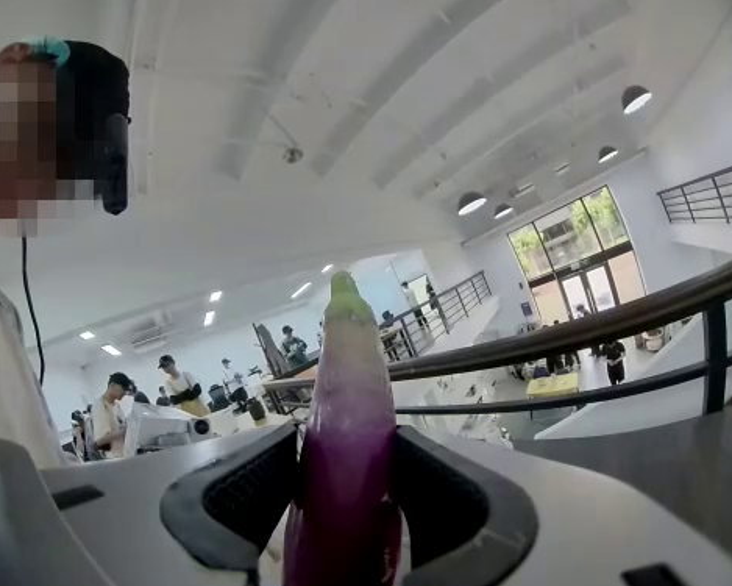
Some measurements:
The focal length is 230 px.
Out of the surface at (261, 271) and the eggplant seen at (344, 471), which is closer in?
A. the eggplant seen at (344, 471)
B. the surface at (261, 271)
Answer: A
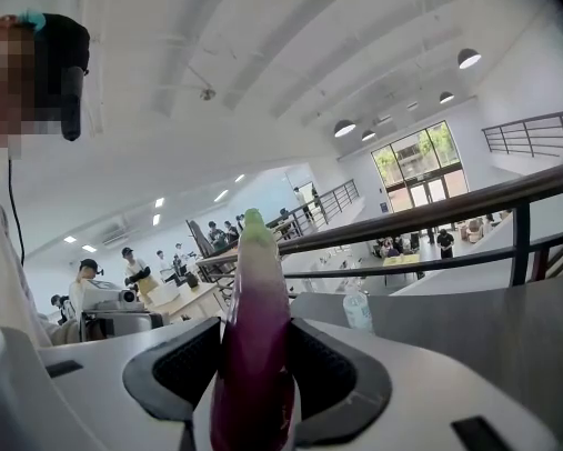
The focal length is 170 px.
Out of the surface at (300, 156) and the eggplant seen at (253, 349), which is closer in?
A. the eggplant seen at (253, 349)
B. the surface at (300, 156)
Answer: A
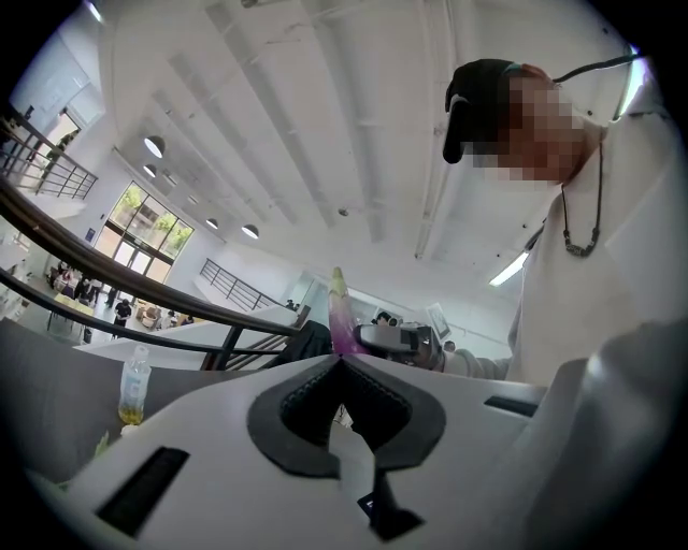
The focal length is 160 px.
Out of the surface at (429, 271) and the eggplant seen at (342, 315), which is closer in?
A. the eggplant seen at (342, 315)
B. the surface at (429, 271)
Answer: A
